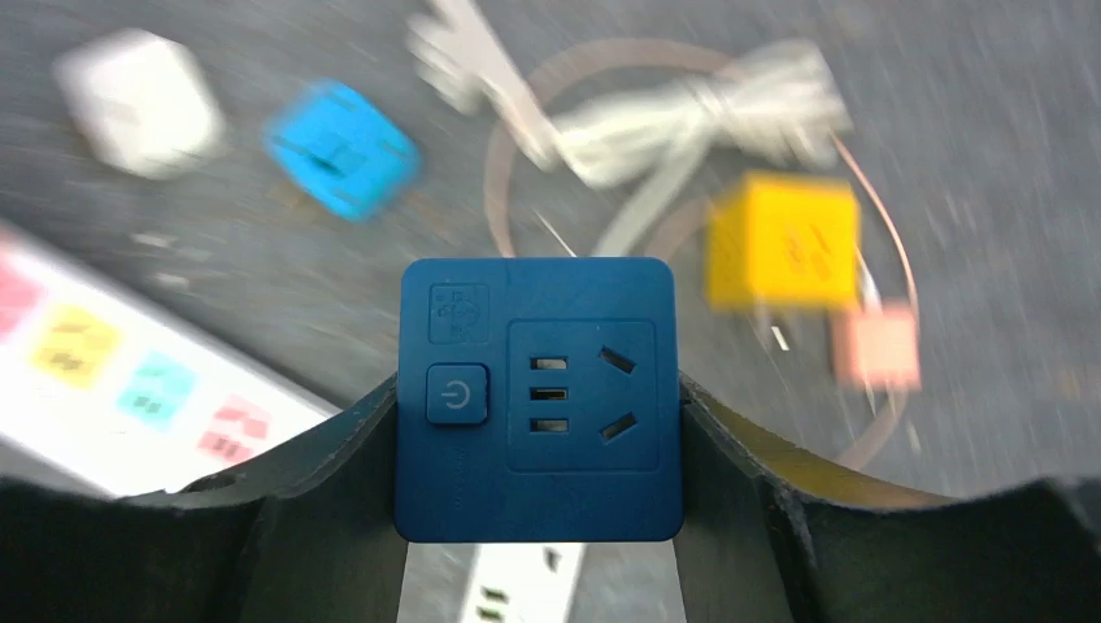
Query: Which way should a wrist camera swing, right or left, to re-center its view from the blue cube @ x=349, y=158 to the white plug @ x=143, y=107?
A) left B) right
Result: A
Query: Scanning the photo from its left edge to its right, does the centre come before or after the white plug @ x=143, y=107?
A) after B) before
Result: A
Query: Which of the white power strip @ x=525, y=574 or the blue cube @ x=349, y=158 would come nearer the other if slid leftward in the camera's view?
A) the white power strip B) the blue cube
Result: A
